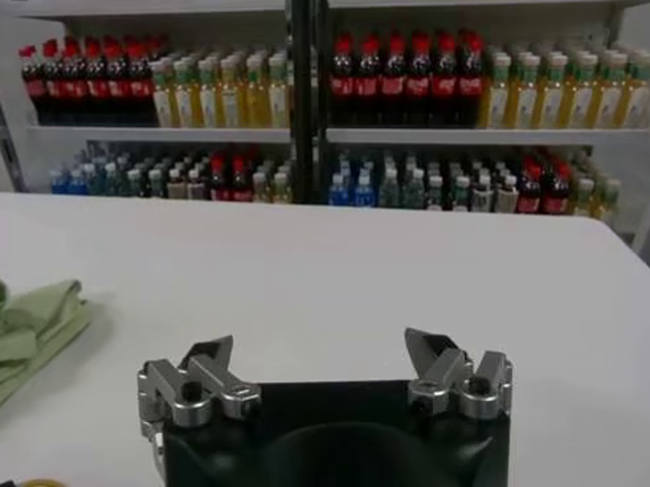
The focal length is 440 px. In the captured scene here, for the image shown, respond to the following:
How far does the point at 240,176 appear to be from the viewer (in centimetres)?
139.8

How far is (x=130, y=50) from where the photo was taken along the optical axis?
1313 mm

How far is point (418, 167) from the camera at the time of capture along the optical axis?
4.772 feet

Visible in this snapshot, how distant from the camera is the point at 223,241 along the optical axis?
1.814 feet

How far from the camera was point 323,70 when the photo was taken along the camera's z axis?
1.217 metres

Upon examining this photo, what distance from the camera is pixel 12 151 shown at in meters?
1.394

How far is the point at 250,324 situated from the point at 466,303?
0.215 m

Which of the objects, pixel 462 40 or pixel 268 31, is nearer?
pixel 462 40

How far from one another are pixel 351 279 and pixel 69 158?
159.5cm

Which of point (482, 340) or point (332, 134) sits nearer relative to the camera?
point (482, 340)

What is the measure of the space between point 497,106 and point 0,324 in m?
1.238

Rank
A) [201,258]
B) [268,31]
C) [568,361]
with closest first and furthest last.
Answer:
[568,361], [201,258], [268,31]

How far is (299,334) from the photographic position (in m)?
0.402

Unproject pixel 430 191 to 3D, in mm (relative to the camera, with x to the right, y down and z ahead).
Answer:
(318, -157, 1334)

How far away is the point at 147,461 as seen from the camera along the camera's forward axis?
289 mm

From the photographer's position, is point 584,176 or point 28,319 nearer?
point 28,319

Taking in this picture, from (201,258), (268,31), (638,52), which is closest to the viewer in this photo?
(201,258)

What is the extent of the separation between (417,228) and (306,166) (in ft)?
2.453

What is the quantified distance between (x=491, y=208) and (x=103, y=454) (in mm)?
1277

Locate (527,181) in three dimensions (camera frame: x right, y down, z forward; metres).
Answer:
(0.592, -0.180, 1.302)

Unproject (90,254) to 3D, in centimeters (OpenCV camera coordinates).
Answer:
(-28.8, 1.4, 52.7)

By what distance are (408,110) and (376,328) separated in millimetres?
1007

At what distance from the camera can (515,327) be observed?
1.347ft
